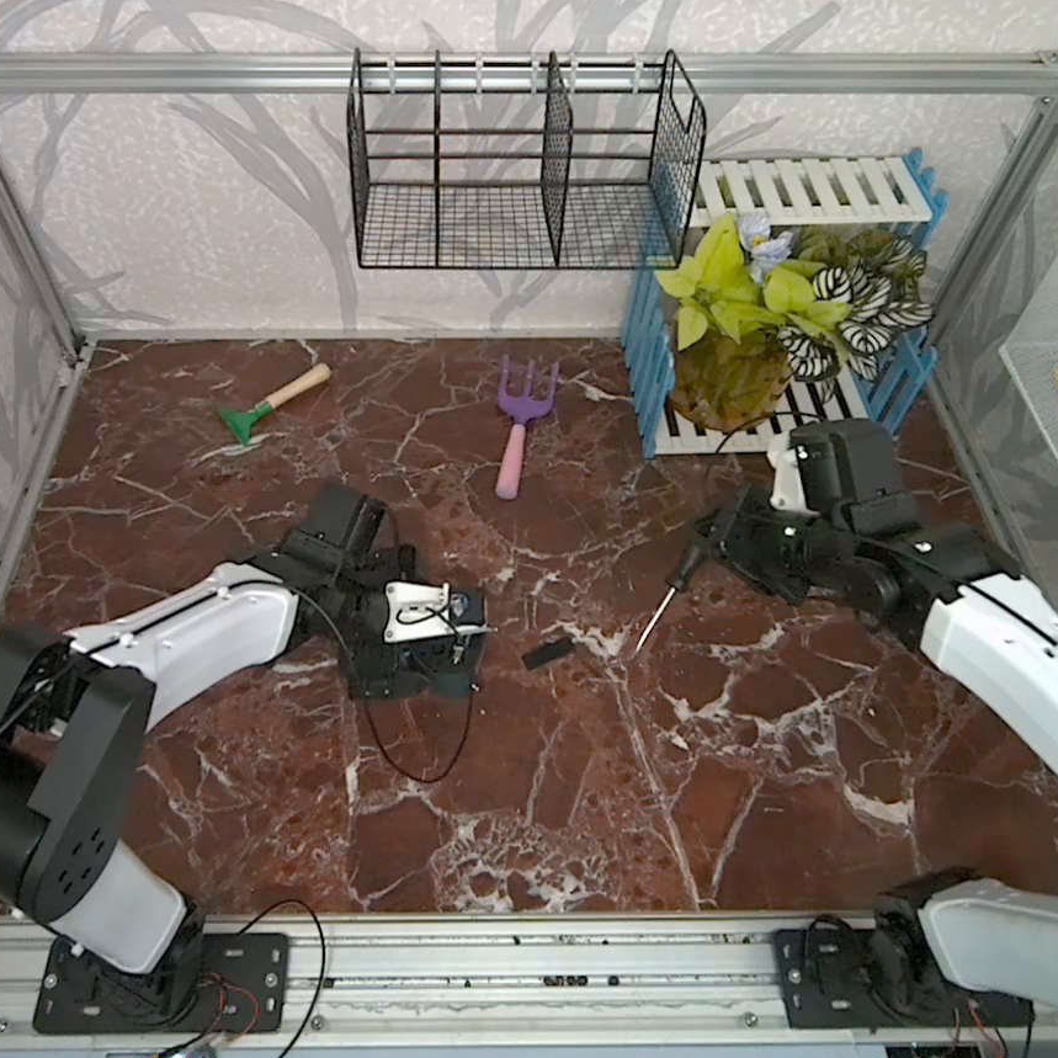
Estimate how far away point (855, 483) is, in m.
0.624
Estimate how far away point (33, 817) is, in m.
0.452
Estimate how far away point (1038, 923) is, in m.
0.552
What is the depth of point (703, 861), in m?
0.818
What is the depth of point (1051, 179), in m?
1.035
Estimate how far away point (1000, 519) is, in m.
1.105
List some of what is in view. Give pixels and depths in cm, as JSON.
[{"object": "green rake wooden handle", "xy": [239, 423], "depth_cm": 113.3}, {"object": "purple pink garden fork", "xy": [524, 407], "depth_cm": 115.5}, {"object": "glass vase with plants", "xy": [763, 313], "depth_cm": 92.2}]
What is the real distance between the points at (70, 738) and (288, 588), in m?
0.206
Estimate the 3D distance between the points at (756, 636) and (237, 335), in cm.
76.7
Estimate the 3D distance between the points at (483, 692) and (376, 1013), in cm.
28.7
